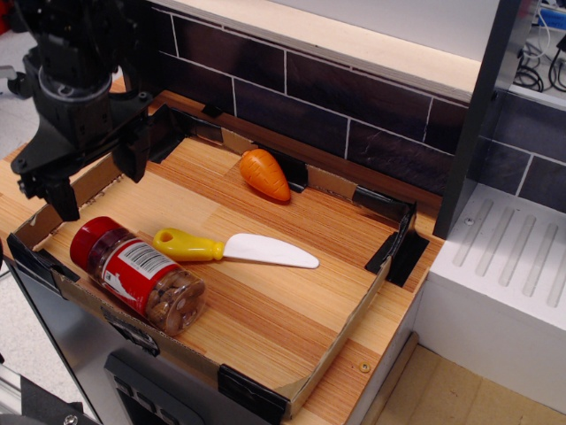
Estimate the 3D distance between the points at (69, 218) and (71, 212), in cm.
0.6
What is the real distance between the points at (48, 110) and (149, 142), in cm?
7.1
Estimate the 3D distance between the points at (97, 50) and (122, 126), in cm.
8.0
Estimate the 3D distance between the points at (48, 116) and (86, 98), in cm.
5.6
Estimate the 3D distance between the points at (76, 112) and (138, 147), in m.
0.068
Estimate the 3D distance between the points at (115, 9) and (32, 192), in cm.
13.2
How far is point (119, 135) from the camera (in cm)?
37.0
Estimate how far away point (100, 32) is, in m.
0.270
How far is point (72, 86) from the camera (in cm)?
30.1
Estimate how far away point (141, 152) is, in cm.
38.3
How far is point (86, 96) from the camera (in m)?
0.301
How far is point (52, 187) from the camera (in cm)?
33.5
